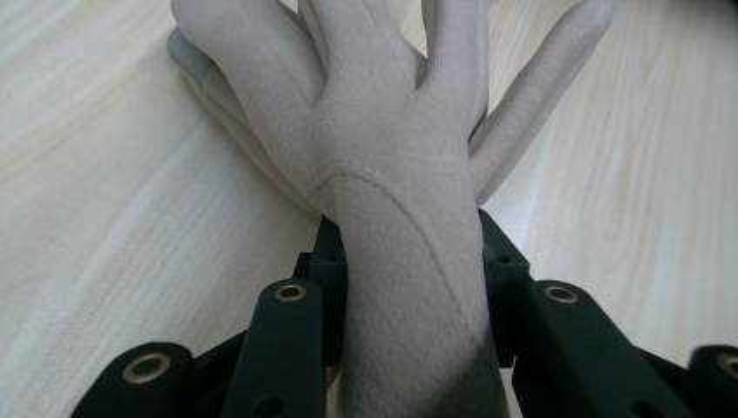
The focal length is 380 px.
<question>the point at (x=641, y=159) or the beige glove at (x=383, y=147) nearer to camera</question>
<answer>The closer one is the beige glove at (x=383, y=147).</answer>
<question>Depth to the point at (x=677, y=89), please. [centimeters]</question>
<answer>The camera is 20.0 centimeters from the point at (x=677, y=89).</answer>
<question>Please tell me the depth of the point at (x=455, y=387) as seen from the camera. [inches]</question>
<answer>2.7 inches.</answer>
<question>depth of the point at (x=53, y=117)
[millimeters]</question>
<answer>Maybe 119 millimeters.</answer>
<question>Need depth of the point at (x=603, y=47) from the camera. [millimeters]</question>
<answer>The point at (x=603, y=47) sits about 197 millimeters away.</answer>
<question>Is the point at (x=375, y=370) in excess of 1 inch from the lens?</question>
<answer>yes</answer>
